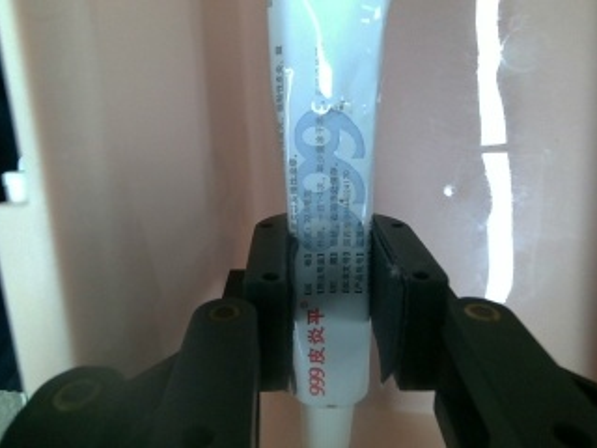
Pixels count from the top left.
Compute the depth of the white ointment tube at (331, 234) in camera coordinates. 92 mm
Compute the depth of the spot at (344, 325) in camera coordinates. 97 mm
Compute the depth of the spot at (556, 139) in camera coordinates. 155 mm
